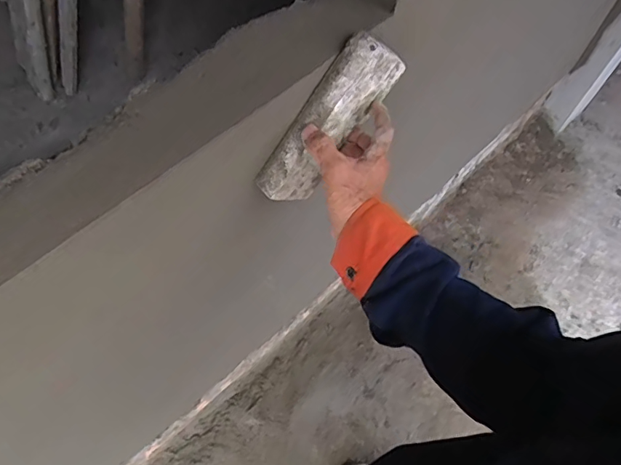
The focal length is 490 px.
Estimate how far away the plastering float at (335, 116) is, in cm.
55.0
